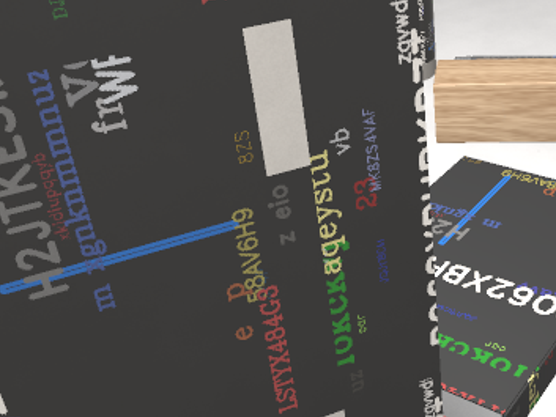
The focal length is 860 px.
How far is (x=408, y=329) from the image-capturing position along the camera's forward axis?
31.1 cm

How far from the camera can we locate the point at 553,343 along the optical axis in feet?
1.31

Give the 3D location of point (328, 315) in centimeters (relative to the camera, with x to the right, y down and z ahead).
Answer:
(1.7, 3.6, 29.6)

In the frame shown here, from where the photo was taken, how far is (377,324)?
1.001 feet

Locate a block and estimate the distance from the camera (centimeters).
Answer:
(507, 99), 58.8 centimeters

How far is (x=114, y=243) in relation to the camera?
260 millimetres

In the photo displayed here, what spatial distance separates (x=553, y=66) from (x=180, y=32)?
42.7 cm

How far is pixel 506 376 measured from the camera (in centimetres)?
38.8

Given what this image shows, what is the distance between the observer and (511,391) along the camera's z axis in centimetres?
38.0

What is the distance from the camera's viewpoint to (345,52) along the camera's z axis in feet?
0.82

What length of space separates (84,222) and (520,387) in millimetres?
220

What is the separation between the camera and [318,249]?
0.28 m

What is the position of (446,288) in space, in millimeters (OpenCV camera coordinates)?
(88, 42, 447)
